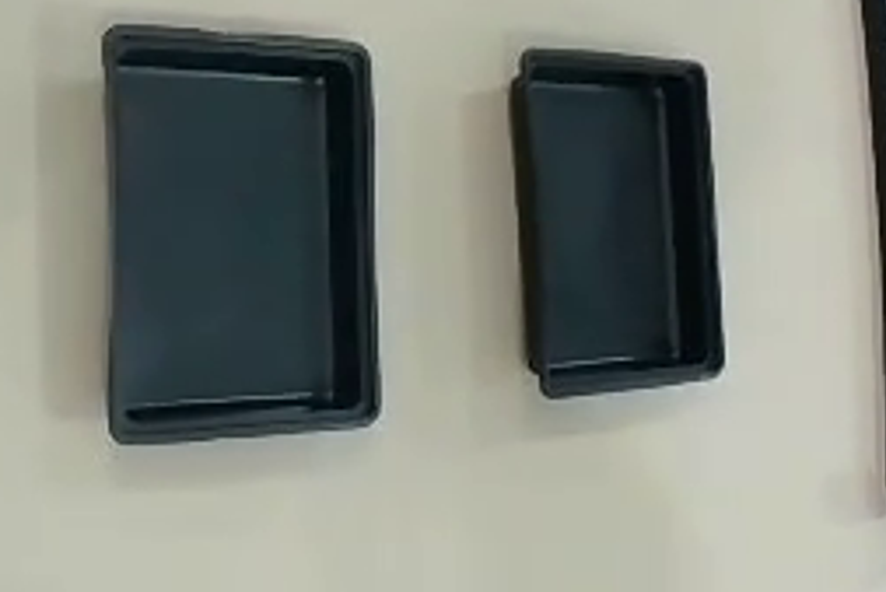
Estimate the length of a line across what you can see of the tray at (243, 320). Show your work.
Real size ≈ 18.8 cm
Edge pixels: (239, 38), (244, 434)
Size in the image = √((244 - 239)² + (434 - 38)²) = 396 px
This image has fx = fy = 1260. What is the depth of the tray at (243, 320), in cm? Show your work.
Distance = focal length × real size / size in the image = 1260 × 18.8 / 396 = 59.8 cm
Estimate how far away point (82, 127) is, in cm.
57.8
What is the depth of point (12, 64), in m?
0.56
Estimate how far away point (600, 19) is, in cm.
72.1
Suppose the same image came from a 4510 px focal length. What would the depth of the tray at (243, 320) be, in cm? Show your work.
Distance = focal length × real size / size in the image = 4510 × 18.8 / 396 = 214.1 cm
